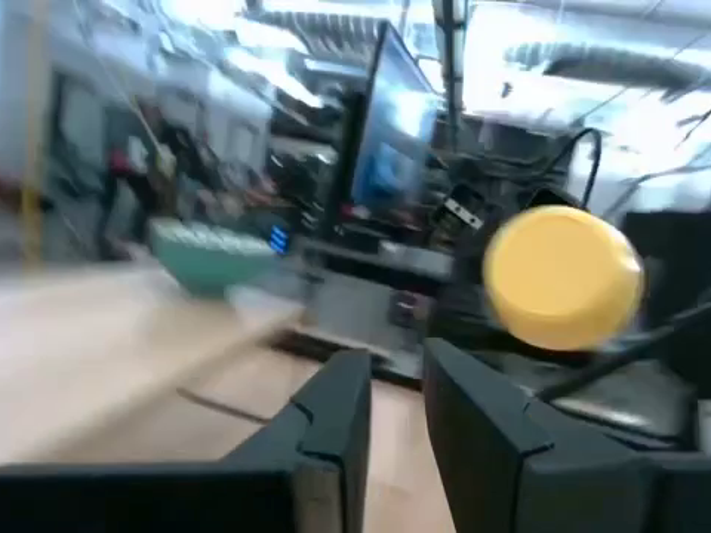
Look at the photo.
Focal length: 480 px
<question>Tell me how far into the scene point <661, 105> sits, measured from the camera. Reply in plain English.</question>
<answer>The depth is 10.1 feet.</answer>
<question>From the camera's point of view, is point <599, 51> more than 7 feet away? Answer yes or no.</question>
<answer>Yes</answer>
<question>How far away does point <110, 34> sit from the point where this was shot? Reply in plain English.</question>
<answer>About 12.7 feet from the camera.</answer>
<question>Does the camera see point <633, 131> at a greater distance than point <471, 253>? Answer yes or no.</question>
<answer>Yes</answer>
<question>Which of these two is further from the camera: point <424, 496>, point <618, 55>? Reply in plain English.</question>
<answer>Point <618, 55> sits farther back.</answer>
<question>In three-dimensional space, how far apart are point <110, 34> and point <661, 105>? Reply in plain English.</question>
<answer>Approximately 13.6 feet.</answer>
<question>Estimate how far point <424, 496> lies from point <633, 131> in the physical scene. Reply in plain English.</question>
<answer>Straight line: 11.0 feet.</answer>
